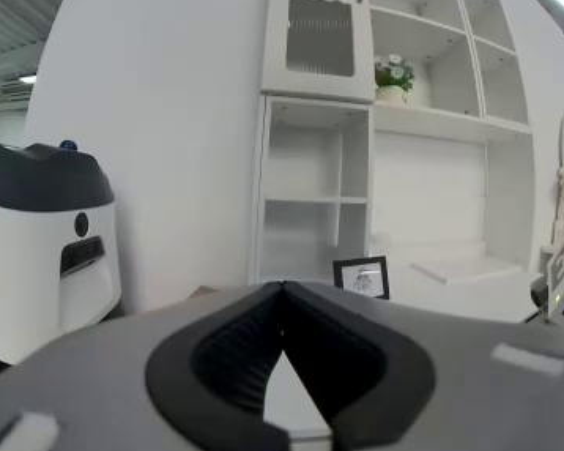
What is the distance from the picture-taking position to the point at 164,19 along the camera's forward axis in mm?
665

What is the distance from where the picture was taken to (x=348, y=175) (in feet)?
2.334

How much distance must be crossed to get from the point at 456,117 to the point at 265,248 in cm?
74.1

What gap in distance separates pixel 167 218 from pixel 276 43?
661 mm

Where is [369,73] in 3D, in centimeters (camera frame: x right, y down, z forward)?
(23.2, -38.5, 50.9)

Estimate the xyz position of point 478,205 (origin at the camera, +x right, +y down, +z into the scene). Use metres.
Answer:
(0.858, -0.045, 0.875)

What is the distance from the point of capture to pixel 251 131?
2.487 ft

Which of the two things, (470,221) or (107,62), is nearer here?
(107,62)

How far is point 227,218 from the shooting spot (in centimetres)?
80.2

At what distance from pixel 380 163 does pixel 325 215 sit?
285mm

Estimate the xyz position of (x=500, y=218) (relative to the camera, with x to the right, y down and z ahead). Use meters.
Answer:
(0.915, 0.019, 0.806)

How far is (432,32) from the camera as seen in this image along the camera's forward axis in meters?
0.547

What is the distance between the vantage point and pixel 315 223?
83.1cm

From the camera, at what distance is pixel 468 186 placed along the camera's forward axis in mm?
859

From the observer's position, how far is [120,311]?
25.68 inches

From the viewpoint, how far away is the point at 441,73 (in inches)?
27.06

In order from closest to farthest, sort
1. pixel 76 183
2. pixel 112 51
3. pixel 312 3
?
1. pixel 76 183
2. pixel 312 3
3. pixel 112 51

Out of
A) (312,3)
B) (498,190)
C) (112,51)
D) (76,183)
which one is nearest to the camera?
(76,183)

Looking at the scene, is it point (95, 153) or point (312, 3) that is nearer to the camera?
point (312, 3)

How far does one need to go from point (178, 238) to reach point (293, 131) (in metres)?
0.551

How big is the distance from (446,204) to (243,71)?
0.955 metres

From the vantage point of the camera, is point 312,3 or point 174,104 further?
point 174,104

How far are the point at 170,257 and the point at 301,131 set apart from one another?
64.3 centimetres
